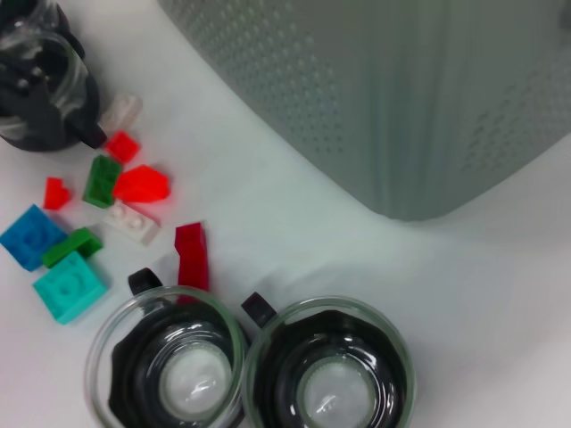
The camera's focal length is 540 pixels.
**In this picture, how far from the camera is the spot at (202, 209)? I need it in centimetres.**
roughly 34.3 cm

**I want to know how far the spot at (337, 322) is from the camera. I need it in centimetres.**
roughly 27.6 cm

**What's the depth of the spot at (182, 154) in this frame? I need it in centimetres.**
roughly 36.4 cm

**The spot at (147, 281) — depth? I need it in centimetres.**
roughly 29.4 cm

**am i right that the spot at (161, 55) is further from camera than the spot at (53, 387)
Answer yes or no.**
yes

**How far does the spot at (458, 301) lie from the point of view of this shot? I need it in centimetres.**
roughly 29.0 cm

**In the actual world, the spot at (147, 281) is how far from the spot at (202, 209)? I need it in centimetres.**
roughly 6.7 cm

